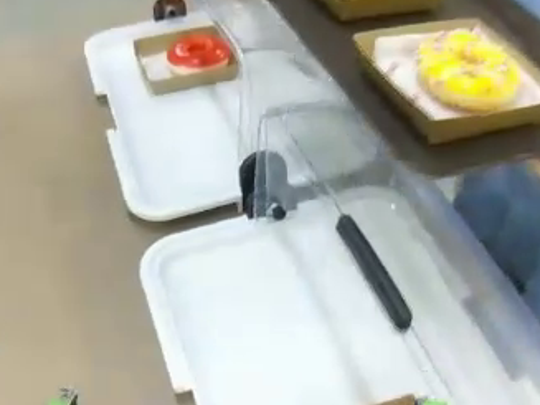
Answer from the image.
Operator: Which has the larger distance to the camera, pixel x=132, y=75 or pixel x=7, y=296? Tell me briefly.
Robot: Pixel x=132, y=75 is the farther one.
Operator: Now find how far pixel x=76, y=10 is from pixel x=349, y=303. (in cm) Tell me briefly.
Robot: ~273.1cm
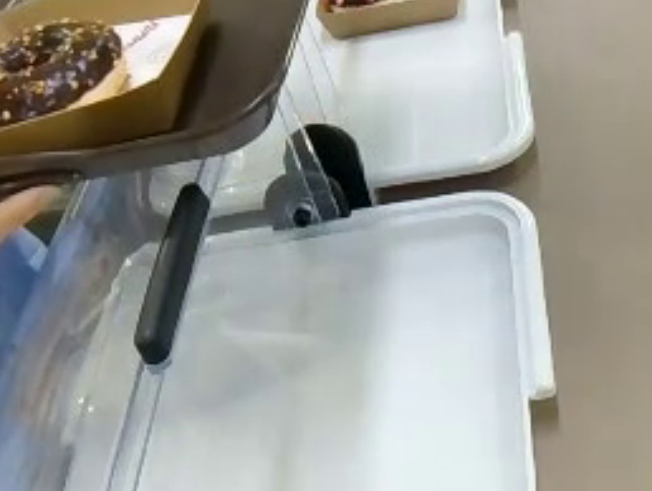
Operator: Which has the larger distance to the camera, pixel x=269, y=279 or pixel x=355, y=54? Tell me briefly.
Robot: Pixel x=355, y=54 is the farther one.
Operator: Now find how far pixel x=266, y=375 is from pixel x=355, y=54. (in cm) Tell me briefly.
Robot: ~37.8cm
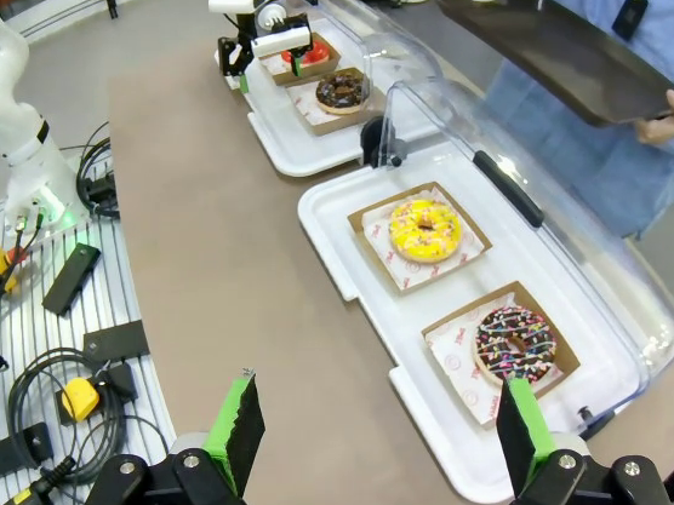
Operator: Which has the larger distance to the camera, the yellow donut at x=426, y=229 or pixel x=49, y=242? Tell me briefly.
Robot: Pixel x=49, y=242 is the farther one.
Operator: Now find how far the yellow donut at x=426, y=229 is from the sprinkled chocolate donut at x=514, y=343. (in cm) Tell me briefly.
Robot: ~18.3cm
